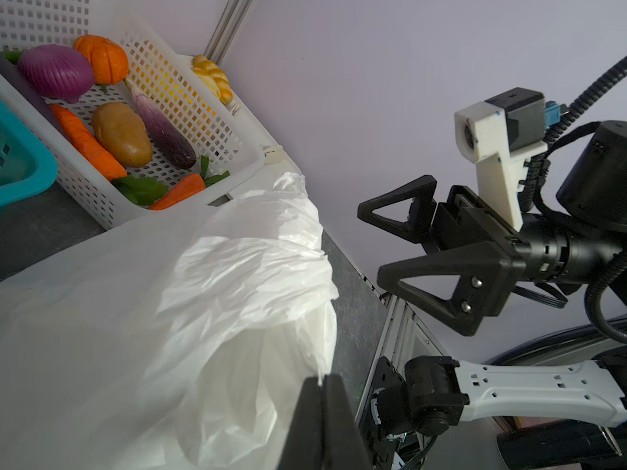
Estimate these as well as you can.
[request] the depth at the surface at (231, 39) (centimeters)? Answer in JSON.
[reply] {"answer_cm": 69.8}
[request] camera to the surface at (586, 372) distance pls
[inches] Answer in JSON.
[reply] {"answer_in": 15.1}
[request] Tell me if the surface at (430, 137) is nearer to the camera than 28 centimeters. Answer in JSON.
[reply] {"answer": false}
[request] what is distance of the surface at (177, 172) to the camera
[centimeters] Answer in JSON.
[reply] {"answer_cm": 46.7}
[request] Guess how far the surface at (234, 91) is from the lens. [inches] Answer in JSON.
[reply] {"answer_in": 29.5}
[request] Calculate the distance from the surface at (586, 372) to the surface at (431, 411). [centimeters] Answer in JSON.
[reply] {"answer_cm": 21.2}
